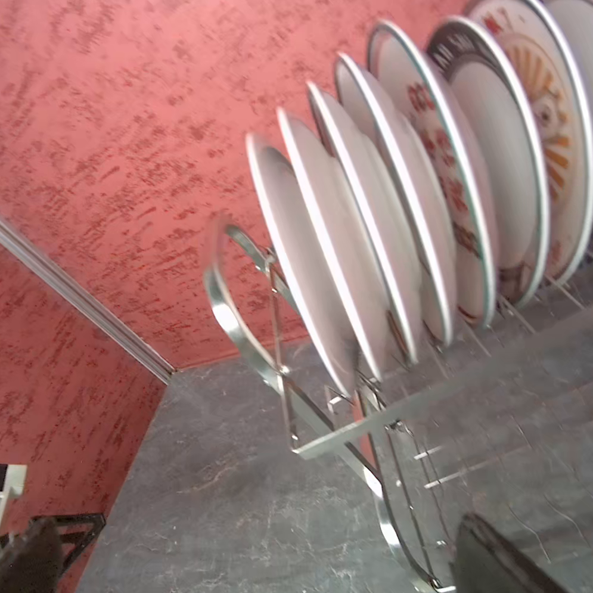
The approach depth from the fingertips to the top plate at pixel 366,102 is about 16.3 centimetres.
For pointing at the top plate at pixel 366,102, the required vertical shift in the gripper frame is up.
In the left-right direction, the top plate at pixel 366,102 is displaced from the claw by 5.7 centimetres right.
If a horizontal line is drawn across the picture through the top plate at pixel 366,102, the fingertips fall below it.
